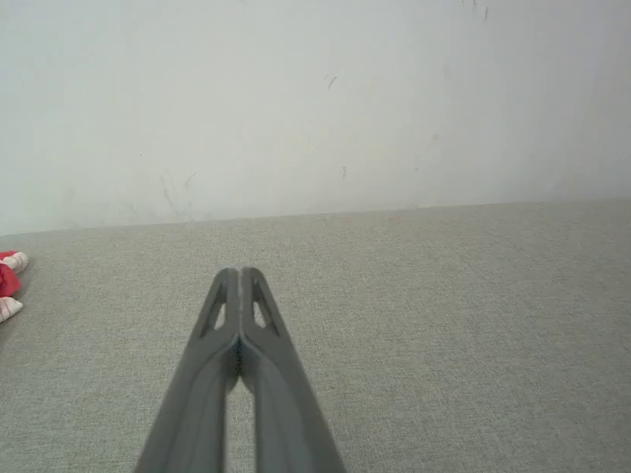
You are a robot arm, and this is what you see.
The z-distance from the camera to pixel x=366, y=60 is four hundred sixty-nine millimetres.
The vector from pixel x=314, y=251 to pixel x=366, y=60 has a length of two hundred fifty-nine millimetres.
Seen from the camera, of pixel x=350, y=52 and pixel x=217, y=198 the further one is pixel x=217, y=198.
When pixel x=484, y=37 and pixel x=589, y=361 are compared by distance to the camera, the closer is pixel x=589, y=361.
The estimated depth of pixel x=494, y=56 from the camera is four hundred ninety-six millimetres.
